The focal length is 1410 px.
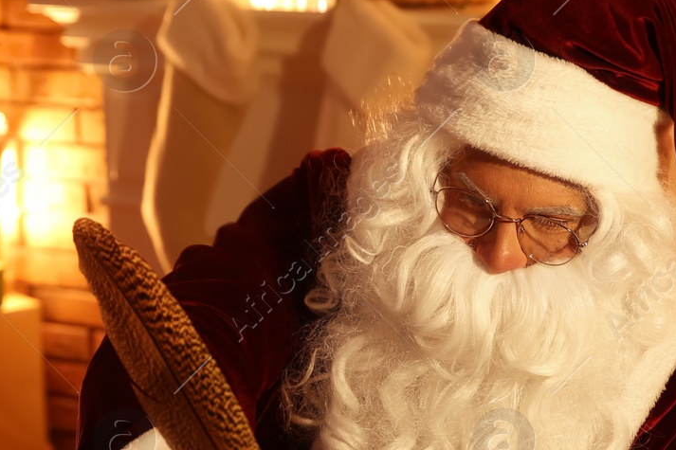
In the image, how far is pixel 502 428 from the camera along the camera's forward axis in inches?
62.0

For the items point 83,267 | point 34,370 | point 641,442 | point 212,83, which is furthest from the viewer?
point 34,370

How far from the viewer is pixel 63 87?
3863 millimetres

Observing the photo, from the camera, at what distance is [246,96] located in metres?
3.01

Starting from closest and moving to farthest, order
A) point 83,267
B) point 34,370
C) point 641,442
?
1. point 83,267
2. point 641,442
3. point 34,370

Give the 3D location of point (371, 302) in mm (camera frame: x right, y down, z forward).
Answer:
(39, 91, 1653)

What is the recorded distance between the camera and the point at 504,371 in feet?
5.18

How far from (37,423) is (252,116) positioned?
113 centimetres

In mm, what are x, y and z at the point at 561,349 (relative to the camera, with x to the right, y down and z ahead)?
(245, 136, 1550)

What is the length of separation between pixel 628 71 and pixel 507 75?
0.13 meters

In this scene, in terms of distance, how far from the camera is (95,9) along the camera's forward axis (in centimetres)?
328

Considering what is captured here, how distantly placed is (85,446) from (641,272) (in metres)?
0.64

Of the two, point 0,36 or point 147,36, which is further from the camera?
point 0,36

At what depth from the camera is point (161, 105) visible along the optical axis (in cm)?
306

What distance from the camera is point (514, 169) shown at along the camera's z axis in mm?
1545

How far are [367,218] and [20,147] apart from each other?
2.50 m

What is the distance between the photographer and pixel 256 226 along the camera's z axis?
1826 millimetres

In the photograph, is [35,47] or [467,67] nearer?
[467,67]

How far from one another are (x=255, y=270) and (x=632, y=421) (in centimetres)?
50

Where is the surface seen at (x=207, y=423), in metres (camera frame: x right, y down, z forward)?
(-0.10, 0.15, 1.05)

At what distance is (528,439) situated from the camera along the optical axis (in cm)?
157

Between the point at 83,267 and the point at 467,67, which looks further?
the point at 467,67

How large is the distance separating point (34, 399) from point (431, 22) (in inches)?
62.2
